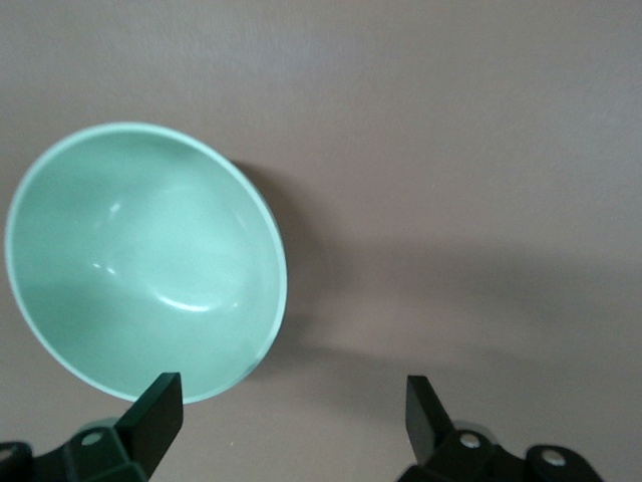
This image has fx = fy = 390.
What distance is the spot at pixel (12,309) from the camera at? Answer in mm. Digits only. 256
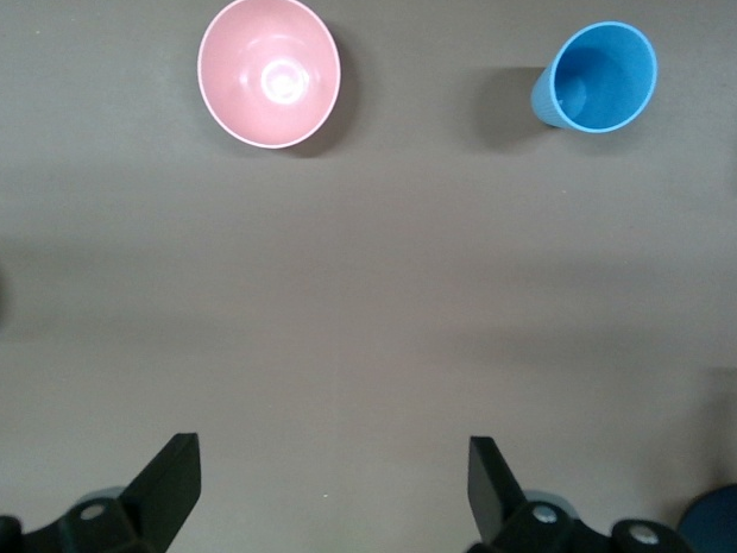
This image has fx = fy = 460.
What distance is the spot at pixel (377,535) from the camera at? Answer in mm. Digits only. 607
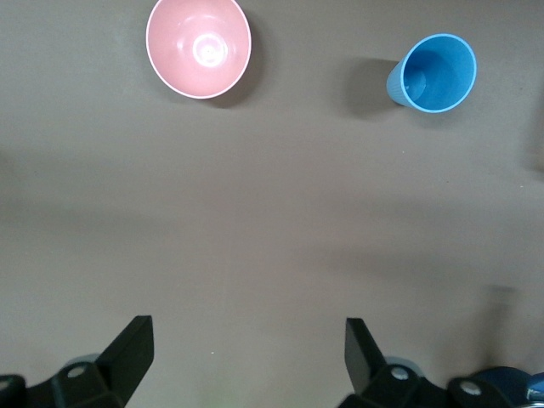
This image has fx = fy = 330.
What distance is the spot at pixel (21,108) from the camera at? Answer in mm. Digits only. 500
